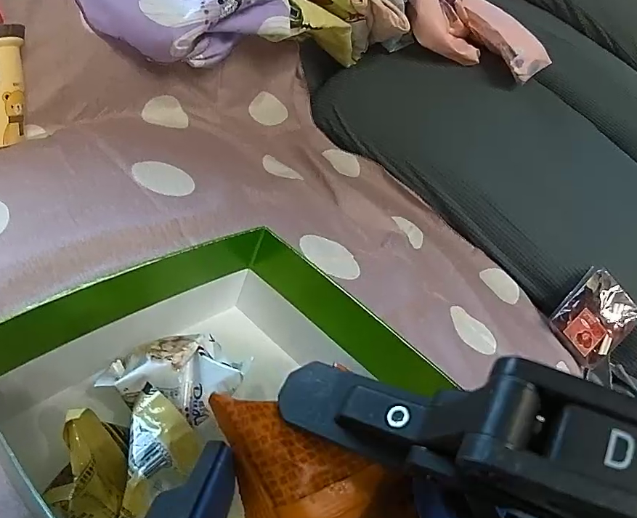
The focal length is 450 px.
- Which has more distance from the camera: pixel x=275, y=168 or pixel x=20, y=348? Answer in a sentence.
- Given pixel x=20, y=348 and pixel x=275, y=168, the farther one from the lens is pixel x=275, y=168.
- Is the separation between pixel x=630, y=300 and the camera under 30 cm?
- no
- distance from camera to pixel x=537, y=102? Answer in a sentence.
- The camera is separated from pixel x=537, y=102 by 69.6 cm.
- Pixel x=626, y=262 farther than pixel x=361, y=399 by? Answer in a sentence.
- The range offset of pixel x=626, y=262 beyond pixel x=361, y=399 is 50.7 cm.
- How far does the camera sit from pixel x=133, y=195? Answer in a sentence.
- Measured from the camera, pixel x=133, y=195 is 38.8 cm away.
- What is the distance between pixel x=630, y=300 and pixel x=275, y=168, measured point to point? Answer in a sentence.
- A straight line from pixel x=630, y=300 to pixel x=275, y=168 would be 52.7 cm long.
